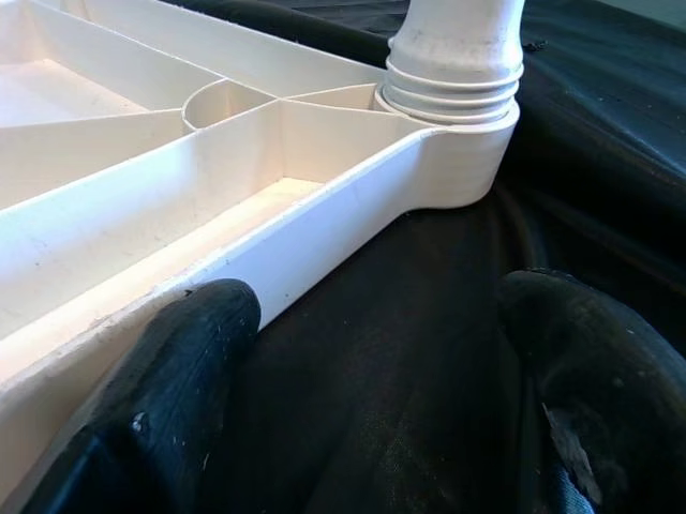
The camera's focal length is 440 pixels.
<question>Let me know the depth of pixel [185, 129]. Measure in cm. Use a full sentence.</question>
<answer>Along the camera's viewing axis, pixel [185, 129] is 15.5 centimetres out.</answer>
<question>Guess how far pixel [418, 314] is from the lens. Measure in cm. Use a full sentence.</question>
<answer>Relative to the camera, pixel [418, 314] sits at a depth of 13.3 centimetres.</answer>
<question>How far is pixel [564, 281] from where the picture was taken (cm)? Use a full sentence.</question>
<answer>Measured from the camera, pixel [564, 281] is 8.1 centimetres away.</answer>
